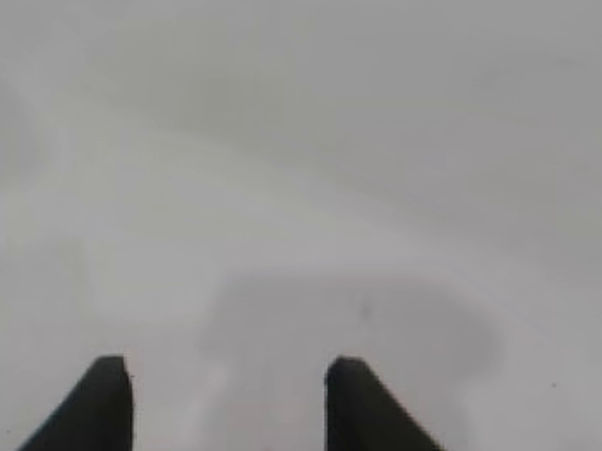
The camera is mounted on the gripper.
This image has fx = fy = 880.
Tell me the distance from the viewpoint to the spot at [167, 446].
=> Roughly 0.284 m
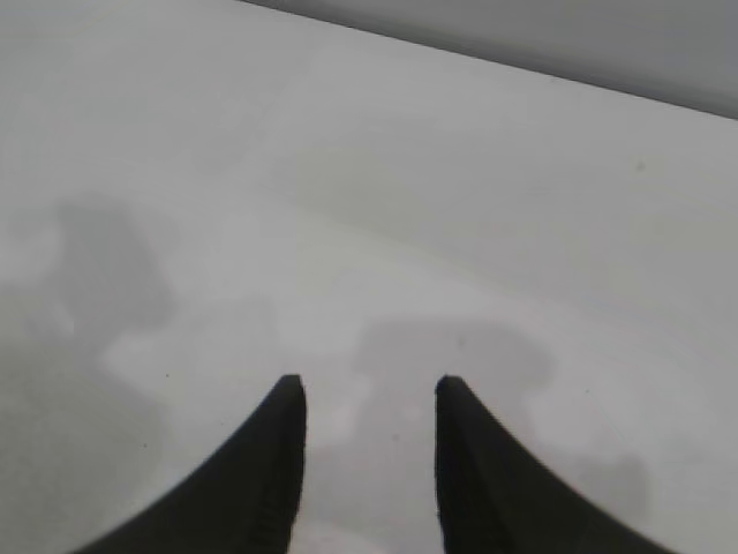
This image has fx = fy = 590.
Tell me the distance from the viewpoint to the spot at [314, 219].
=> Roughly 0.317 m
